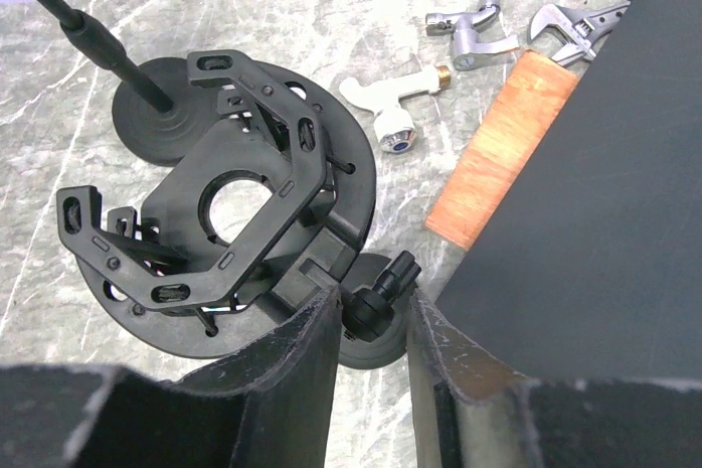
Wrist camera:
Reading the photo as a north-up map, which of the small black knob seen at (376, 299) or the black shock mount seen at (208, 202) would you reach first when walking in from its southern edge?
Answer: The small black knob
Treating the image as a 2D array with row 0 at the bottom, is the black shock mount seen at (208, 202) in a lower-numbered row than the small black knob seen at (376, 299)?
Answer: No
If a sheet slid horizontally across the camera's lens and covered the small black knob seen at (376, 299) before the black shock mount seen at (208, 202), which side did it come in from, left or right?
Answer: Right
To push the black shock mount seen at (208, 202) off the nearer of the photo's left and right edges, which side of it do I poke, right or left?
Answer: Right
